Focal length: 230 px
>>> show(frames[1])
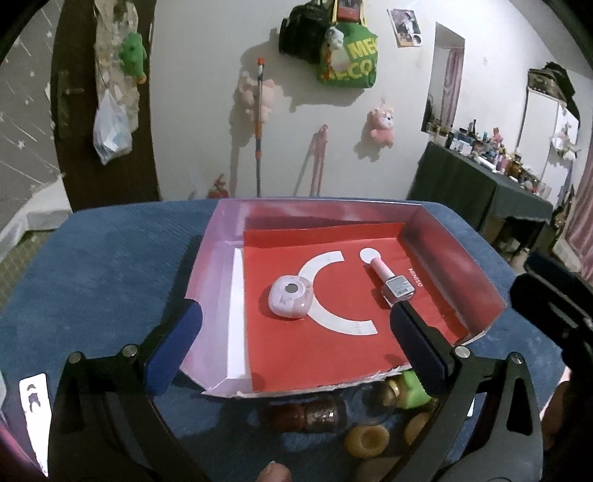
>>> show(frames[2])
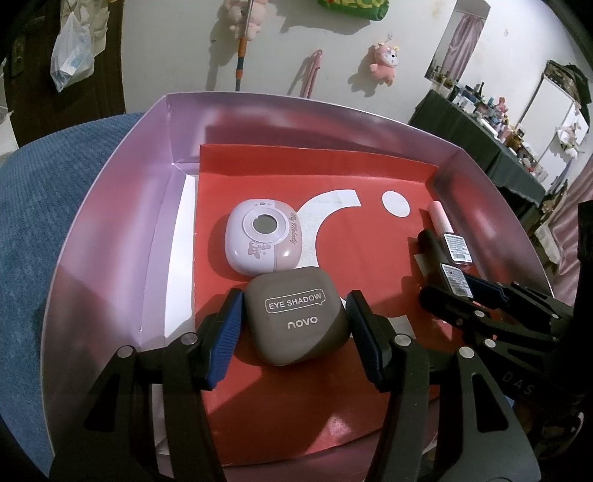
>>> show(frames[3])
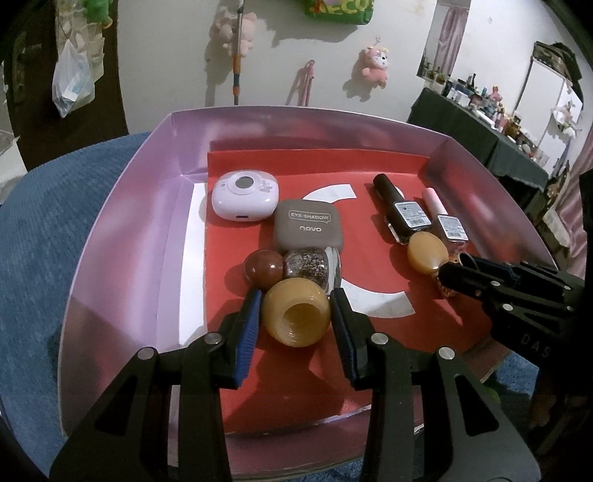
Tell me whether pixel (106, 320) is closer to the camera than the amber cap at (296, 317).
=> yep
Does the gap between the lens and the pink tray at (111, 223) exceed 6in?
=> nope
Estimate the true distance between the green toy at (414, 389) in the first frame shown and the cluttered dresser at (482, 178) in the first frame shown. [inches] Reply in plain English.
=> Taking depth into account, the green toy at (414, 389) in the first frame shown and the cluttered dresser at (482, 178) in the first frame shown are 49.3in apart.
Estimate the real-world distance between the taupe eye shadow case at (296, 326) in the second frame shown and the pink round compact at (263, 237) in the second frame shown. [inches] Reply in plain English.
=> As the crow flies, the taupe eye shadow case at (296, 326) in the second frame shown to the pink round compact at (263, 237) in the second frame shown is 2.0in.
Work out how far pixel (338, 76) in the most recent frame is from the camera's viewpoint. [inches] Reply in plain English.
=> Looking through the camera, pixel (338, 76) in the most recent frame is about 40.9in away.
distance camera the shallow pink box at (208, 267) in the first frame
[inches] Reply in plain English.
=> The distance from the camera to the shallow pink box at (208, 267) in the first frame is 9.2in.
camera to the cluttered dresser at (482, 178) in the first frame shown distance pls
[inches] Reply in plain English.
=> The estimated depth of the cluttered dresser at (482, 178) in the first frame shown from the camera is 34.9in.
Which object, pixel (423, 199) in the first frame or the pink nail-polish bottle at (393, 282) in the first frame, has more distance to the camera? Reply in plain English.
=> When pixel (423, 199) in the first frame and the pink nail-polish bottle at (393, 282) in the first frame are compared by camera distance, the farther is pixel (423, 199) in the first frame.
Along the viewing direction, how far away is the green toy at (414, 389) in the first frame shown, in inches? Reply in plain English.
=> The depth of the green toy at (414, 389) in the first frame shown is 5.5in.
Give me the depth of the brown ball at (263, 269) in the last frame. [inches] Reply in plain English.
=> The camera is separated from the brown ball at (263, 269) in the last frame by 4.9in.
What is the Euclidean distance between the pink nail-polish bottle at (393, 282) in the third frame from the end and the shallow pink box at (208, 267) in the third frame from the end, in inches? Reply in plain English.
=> The actual distance between the pink nail-polish bottle at (393, 282) in the third frame from the end and the shallow pink box at (208, 267) in the third frame from the end is close to 8.5in.
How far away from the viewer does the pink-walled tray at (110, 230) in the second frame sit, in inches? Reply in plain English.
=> Along the camera's viewing axis, the pink-walled tray at (110, 230) in the second frame is 3.3in out.
